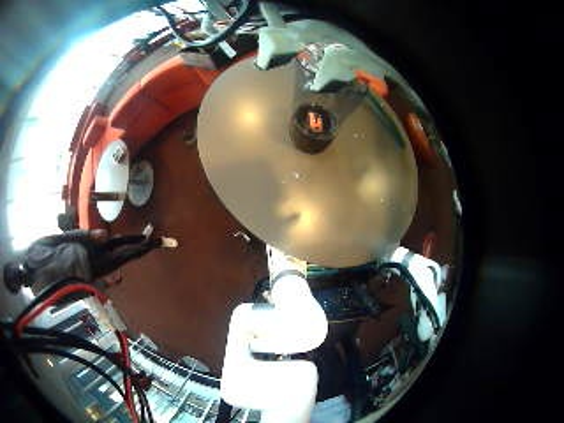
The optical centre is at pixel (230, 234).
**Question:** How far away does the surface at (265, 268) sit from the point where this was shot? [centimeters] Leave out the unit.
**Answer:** 121

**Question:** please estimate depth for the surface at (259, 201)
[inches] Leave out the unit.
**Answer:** 14

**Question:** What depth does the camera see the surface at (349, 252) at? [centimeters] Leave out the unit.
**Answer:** 30

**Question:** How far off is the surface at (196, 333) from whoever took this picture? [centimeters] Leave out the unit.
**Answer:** 164

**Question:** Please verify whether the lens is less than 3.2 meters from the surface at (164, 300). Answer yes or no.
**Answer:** Yes

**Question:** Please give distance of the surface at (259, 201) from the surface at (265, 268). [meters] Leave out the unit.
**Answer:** 0.98

